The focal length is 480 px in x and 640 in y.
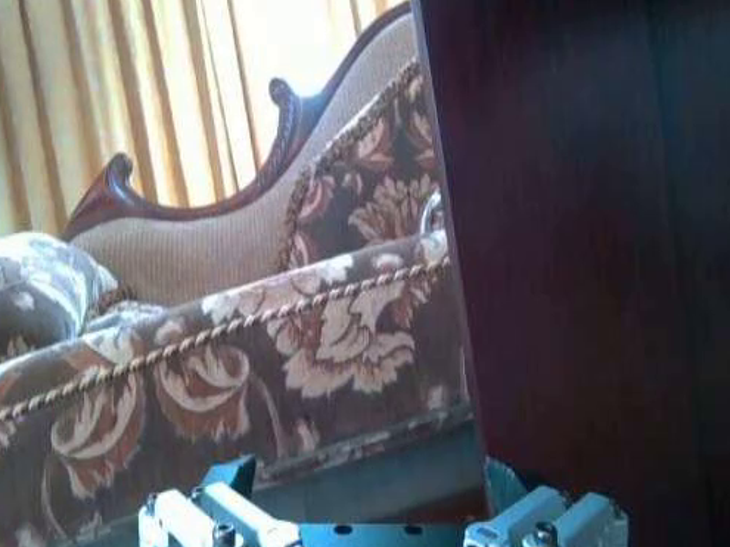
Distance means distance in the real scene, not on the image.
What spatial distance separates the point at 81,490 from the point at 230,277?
2.993ft

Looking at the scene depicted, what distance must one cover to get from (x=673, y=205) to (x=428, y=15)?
0.230m

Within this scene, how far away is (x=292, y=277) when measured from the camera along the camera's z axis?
717mm

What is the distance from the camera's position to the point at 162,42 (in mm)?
2215

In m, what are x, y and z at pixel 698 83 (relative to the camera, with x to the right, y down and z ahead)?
(0.268, -0.114, 0.404)

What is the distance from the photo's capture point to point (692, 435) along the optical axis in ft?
1.319

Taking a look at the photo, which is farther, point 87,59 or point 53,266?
point 87,59

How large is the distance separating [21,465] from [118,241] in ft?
3.362

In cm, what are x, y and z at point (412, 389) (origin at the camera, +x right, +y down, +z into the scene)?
(6.5, 12.3, 66.7)

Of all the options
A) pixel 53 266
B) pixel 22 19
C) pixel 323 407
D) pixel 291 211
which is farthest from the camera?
pixel 22 19

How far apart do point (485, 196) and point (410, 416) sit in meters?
0.335

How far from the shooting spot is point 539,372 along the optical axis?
15.54 inches

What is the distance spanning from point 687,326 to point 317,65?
209.2 centimetres

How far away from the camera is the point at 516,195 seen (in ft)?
1.296

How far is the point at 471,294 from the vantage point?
393 mm

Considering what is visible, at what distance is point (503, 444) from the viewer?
39.4 cm

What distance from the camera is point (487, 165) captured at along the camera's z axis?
0.395 meters

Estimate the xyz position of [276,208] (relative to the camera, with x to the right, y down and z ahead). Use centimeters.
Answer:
(-30.0, -16.2, 161.3)

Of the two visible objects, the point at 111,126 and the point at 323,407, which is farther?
the point at 111,126

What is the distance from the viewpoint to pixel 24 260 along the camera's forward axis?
3.188 feet

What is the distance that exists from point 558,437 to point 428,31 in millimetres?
269

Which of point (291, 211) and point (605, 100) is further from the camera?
point (291, 211)

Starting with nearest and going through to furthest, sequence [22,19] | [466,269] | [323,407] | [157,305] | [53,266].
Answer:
[466,269], [323,407], [53,266], [157,305], [22,19]
